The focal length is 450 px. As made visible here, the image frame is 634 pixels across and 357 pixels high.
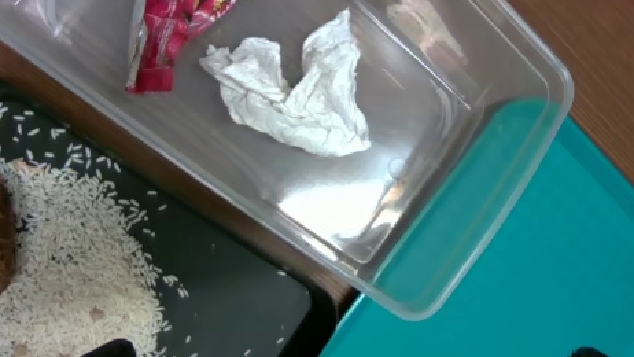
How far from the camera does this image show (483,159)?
1.078 ft

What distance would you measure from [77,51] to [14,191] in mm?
98

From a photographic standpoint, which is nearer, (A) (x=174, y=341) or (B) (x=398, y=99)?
(A) (x=174, y=341)

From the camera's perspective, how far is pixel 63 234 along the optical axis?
0.988 feet

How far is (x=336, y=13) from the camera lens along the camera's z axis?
0.340 m

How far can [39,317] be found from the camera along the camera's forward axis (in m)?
0.297

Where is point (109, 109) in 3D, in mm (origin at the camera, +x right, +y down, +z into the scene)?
(-113, -37, 257)

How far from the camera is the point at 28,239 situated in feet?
0.974

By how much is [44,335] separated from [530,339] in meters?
0.382

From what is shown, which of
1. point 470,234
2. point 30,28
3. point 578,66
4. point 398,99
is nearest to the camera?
point 470,234

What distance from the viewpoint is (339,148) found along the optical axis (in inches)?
12.41

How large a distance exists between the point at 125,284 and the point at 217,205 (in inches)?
3.18

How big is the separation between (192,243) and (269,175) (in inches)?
2.85

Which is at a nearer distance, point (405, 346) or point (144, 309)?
point (144, 309)

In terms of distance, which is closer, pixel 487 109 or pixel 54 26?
pixel 54 26

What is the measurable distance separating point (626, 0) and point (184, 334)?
0.483m

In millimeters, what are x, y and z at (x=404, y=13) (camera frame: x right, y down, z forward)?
(66, -123, 335)

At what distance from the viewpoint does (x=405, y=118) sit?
35.1 cm

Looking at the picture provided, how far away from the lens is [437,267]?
26.6cm

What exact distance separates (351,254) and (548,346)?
0.213 m

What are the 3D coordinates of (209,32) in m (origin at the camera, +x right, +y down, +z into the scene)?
(-0.073, -0.100, 0.320)

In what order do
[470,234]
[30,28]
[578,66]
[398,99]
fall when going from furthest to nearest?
[578,66] > [398,99] > [30,28] > [470,234]

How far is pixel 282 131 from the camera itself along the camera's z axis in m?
0.300
